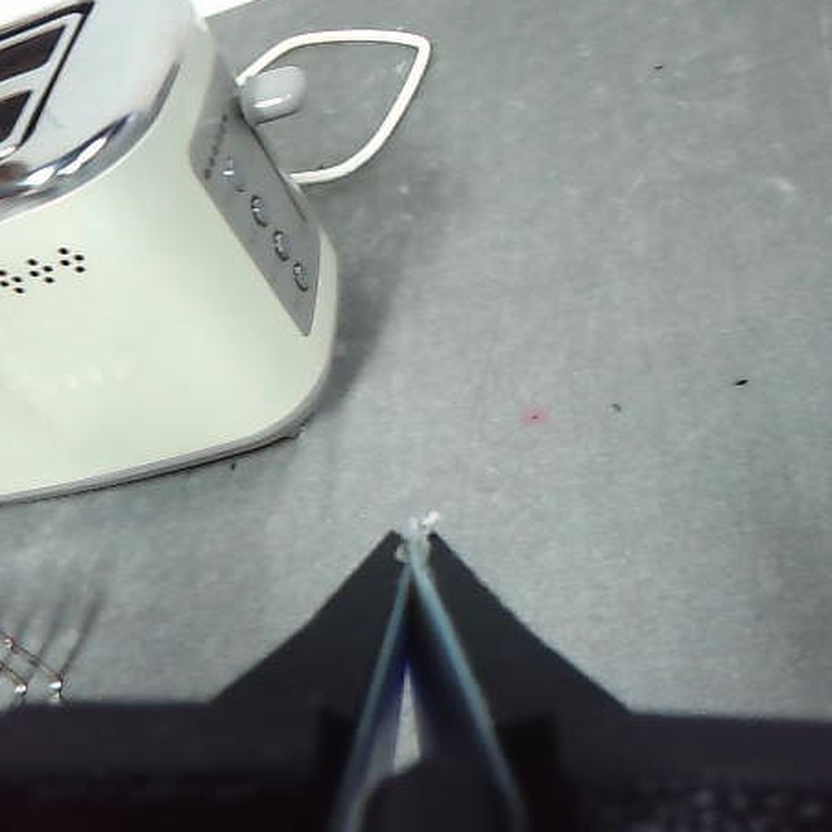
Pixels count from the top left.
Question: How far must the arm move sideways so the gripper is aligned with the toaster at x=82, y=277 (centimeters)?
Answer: Best guess: 12.9 cm to the left.

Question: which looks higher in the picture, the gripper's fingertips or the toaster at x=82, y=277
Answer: In the picture, the toaster at x=82, y=277 appears higher than the gripper's fingertips.

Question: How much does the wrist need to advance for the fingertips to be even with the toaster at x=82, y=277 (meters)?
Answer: 0.193 m forward.

